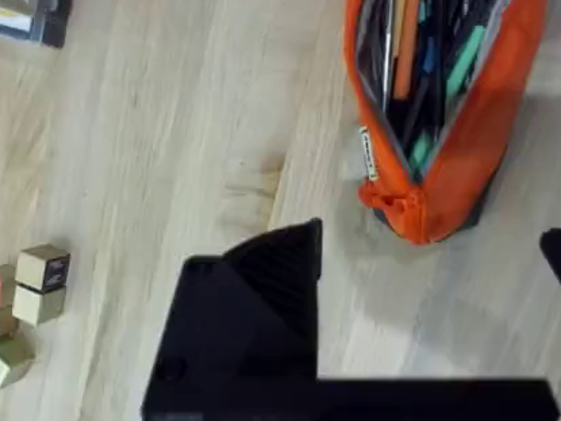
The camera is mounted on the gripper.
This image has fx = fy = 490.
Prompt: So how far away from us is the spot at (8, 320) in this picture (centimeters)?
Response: That's 50 cm.

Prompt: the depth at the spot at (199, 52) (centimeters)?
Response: The camera is 42 cm from the spot at (199, 52).

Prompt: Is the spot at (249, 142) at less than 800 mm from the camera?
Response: Yes.

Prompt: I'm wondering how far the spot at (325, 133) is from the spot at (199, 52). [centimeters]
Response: roughly 13 cm

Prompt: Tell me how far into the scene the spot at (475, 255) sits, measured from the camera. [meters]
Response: The spot at (475, 255) sits about 0.36 m away.

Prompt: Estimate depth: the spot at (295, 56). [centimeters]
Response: Close to 39 cm.

